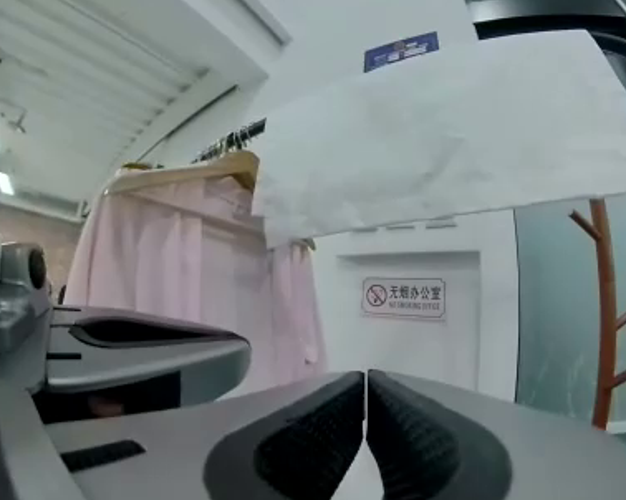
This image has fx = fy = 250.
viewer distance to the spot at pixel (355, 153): 33.3 centimeters
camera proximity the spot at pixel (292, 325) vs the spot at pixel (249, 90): The spot at pixel (292, 325)
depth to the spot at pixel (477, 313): 55.5 centimeters
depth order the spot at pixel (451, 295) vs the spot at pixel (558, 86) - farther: The spot at pixel (451, 295)
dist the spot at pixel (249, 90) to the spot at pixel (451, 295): 160.6 centimeters
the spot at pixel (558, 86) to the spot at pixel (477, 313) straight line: 54.9 centimeters
